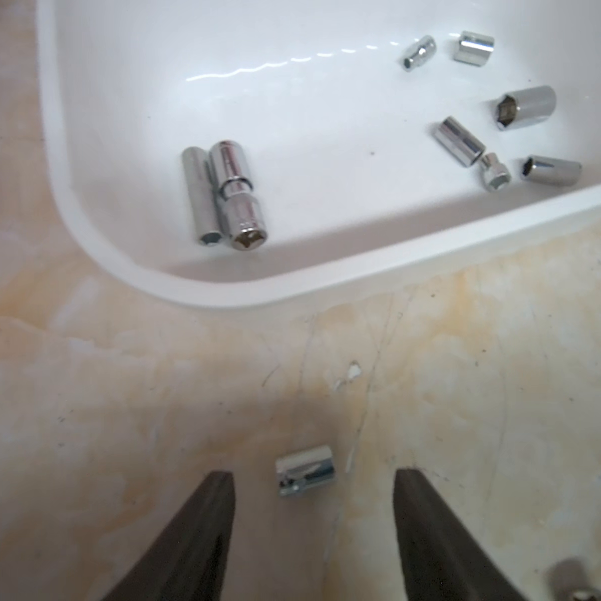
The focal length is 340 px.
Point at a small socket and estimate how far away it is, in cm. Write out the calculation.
Location: (305, 470)
Endpoints: (276, 478), (333, 463)
Size in the image = sqrt((333 - 276)^2 + (478 - 463)^2) = 59 px
Real size: about 2.1 cm
Depth = focal length * real size / size in the image = 340 * 2.1 / 59 = 12.1 cm
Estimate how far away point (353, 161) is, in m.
0.178
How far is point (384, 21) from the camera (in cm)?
19.2
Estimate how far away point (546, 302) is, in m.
0.162
